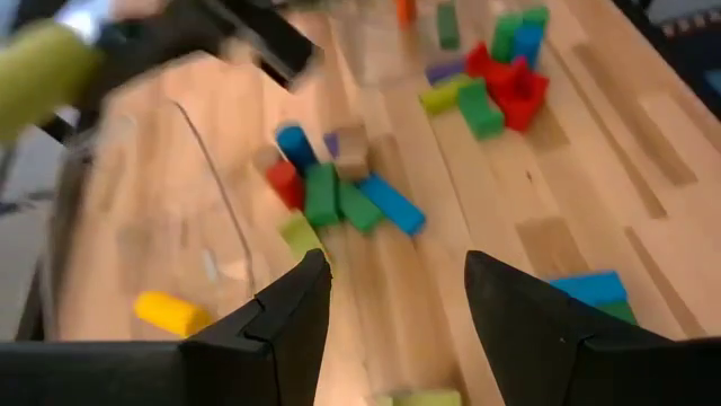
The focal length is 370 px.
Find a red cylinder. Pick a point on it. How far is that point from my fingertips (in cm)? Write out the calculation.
Where the fingertips would meet: at (397, 271), depth: about 11.0 cm
Red cylinder: at (282, 175), depth: about 35.4 cm
Ahead = object depth - fingertip depth = 35.4 - 11.0 = 24.4 cm
Right of the fingertips: about -8.9 cm
Down from the fingertips: about -5.0 cm
Distance = sqrt(ahead^2 + right^2 + down^2) = sqrt(24.4^2 + (-8.9)^2 + (-5.0)^2) = 26.4 cm
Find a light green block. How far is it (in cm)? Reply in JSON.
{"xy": [439, 97], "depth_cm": 42.6}
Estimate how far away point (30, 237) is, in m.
0.43
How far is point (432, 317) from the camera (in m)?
0.33
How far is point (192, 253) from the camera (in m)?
0.40
